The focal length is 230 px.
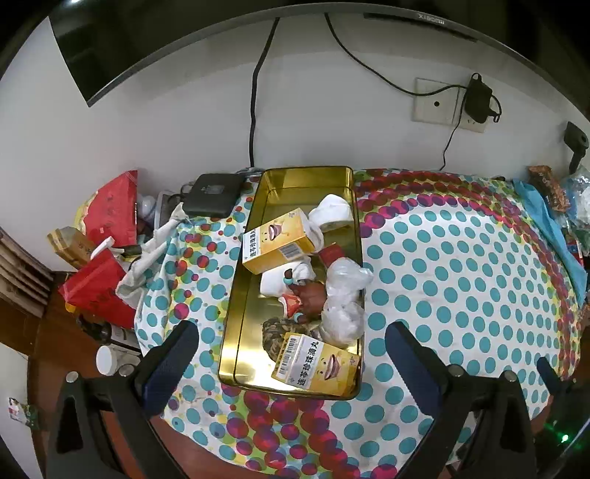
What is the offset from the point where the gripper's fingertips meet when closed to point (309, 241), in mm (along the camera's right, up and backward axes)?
(21, 50, -123)

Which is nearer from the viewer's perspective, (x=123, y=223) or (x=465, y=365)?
(x=465, y=365)

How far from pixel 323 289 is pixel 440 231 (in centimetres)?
23.2

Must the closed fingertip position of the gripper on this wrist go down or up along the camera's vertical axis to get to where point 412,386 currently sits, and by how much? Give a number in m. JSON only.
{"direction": "down", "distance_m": 0.020}

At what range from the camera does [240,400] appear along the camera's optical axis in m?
0.244

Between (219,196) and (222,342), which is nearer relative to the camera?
(222,342)

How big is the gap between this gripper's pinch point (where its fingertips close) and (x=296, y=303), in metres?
0.127

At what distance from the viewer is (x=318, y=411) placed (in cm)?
22.5

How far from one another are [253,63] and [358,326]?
1.268 ft

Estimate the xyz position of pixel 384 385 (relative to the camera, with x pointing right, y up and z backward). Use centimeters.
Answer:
(11.5, -16.1, -22.8)

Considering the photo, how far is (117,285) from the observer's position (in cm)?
31.9

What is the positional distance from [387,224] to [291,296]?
0.202 metres

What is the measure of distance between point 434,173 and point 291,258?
368mm

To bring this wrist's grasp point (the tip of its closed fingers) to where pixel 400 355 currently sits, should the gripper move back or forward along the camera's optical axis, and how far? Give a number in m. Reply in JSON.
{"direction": "back", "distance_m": 0.043}

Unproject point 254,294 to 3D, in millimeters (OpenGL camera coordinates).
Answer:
(-51, -56, -314)

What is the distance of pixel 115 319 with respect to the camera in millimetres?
362

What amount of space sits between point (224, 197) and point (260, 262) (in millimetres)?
199

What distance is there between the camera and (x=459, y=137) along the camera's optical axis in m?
0.306

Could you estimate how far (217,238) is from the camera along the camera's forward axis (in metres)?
0.378

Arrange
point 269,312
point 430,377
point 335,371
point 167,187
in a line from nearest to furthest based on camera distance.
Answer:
point 430,377
point 335,371
point 269,312
point 167,187

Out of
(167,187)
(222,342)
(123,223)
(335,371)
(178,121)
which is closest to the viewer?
(335,371)

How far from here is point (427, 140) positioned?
1.097 feet

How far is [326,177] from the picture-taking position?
0.369 m

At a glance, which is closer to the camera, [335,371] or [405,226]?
[335,371]

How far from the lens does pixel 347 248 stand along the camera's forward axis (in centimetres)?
32.7

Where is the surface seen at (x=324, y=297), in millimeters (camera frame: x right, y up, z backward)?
(39, -49, -256)

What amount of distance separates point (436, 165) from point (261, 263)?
41.3cm
